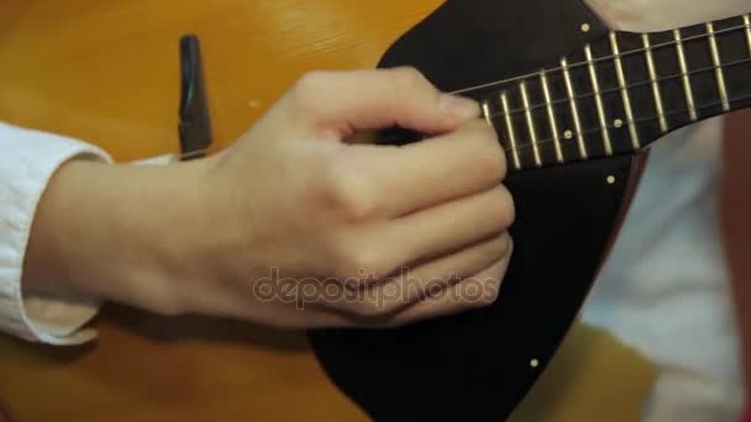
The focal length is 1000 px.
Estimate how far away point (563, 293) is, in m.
0.372
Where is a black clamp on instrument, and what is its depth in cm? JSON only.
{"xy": [193, 101], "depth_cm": 39.1}
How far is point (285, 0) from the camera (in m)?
0.389
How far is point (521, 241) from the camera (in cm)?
37.2
